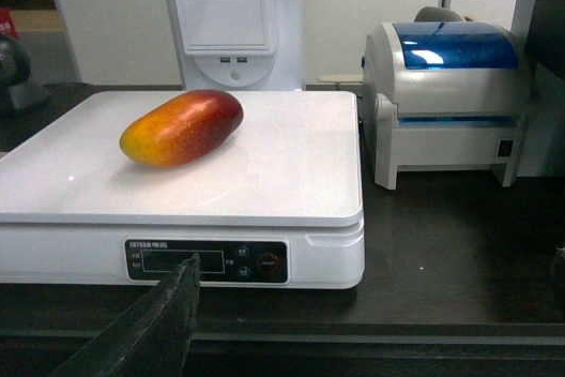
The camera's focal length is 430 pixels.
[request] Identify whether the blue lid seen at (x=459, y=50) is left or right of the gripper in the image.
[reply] Should be right.
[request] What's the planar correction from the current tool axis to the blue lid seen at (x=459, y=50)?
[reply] Go 5.0 in to the right and 2.0 in down.
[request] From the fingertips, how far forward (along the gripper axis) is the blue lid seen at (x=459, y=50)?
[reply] Close to 16.0 in.
